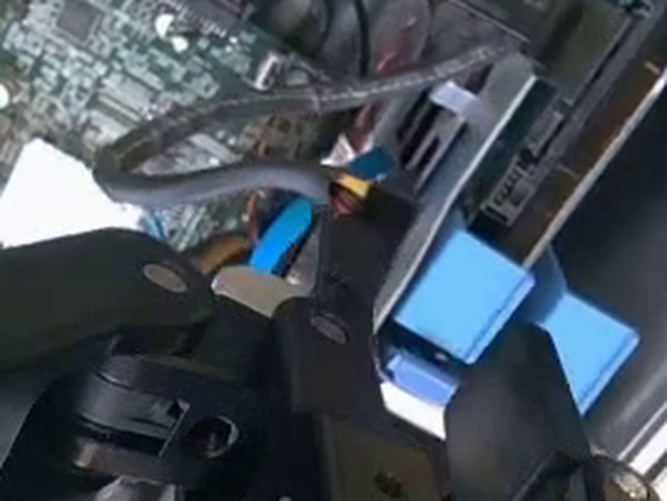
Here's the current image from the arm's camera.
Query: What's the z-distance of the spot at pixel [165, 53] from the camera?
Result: The depth of the spot at pixel [165, 53] is 13.4in.
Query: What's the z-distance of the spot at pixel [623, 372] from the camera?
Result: The depth of the spot at pixel [623, 372] is 9.9in.
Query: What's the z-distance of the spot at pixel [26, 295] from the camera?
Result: The depth of the spot at pixel [26, 295] is 3.8in.
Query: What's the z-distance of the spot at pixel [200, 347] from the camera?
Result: The depth of the spot at pixel [200, 347] is 4.4in.
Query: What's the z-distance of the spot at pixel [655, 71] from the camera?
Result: The depth of the spot at pixel [655, 71] is 8.1in.
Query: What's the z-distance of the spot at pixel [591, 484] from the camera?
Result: The depth of the spot at pixel [591, 484] is 4.6in.
